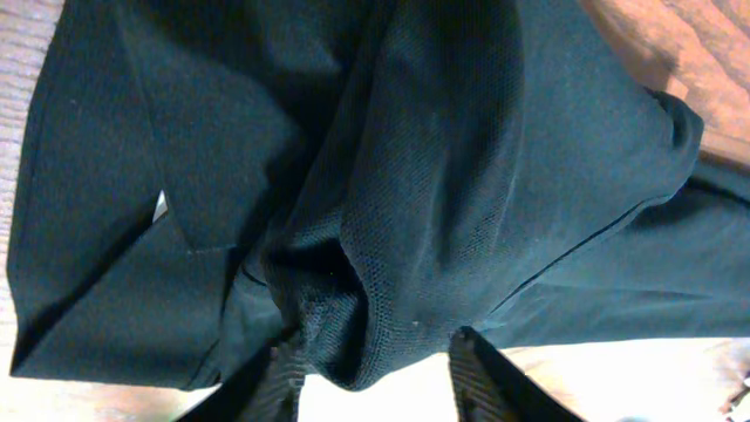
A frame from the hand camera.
Query: What three-part shift, in the hand's frame, reaches the black fabric @ <470, 152> in millimetres?
Result: 27 millimeters to the right, then 40 millimeters up, then 33 millimeters forward.
